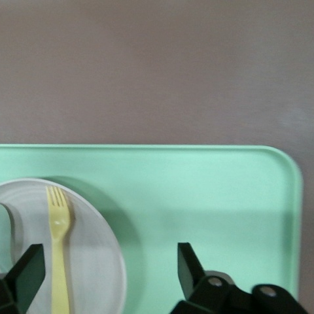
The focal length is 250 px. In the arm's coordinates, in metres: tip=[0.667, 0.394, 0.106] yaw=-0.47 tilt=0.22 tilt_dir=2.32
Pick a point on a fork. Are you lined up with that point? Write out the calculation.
Fork: at (59, 249)
Spot straight below the gripper: (136, 211)
Offset right in the image: about -0.082 m
Offset up in the image: about -0.042 m
Image right, in the arm's axes = (cos(yaw), sin(yaw)) = (cos(-0.47), sin(-0.47)) = (0.892, -0.453)
Image up, in the arm's axes = (-sin(yaw), cos(yaw)) = (0.453, 0.892)
Move = offset right * image right + offset up * image up = -0.082 * (0.892, -0.453) + (-0.042) * (0.453, 0.892) = (-0.092, 0.000) m
Target = tip + move = (0.667, 0.394) + (-0.092, 0.000) = (0.575, 0.394) m
Length of the move = sqrt((-0.092)^2 + 0.000^2) = 0.092 m
Lined up (within 0.02 m)? 0.092 >= 0.02, so no
